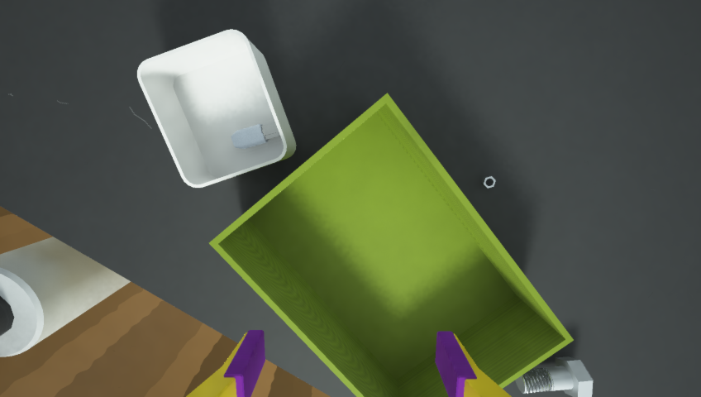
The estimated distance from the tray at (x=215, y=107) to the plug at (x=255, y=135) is 0.044m.
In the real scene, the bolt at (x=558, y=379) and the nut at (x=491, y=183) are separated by 0.197m, point to point.
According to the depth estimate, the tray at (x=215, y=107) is 0.251m from the camera.
